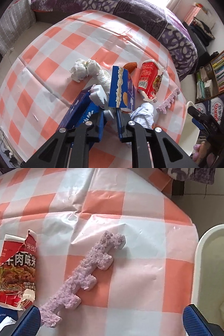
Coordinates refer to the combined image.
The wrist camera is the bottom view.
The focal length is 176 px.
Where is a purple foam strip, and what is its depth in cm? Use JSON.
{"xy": [84, 272], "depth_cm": 18.9}
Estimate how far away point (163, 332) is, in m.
0.152
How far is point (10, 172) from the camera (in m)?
0.364
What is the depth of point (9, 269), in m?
0.183
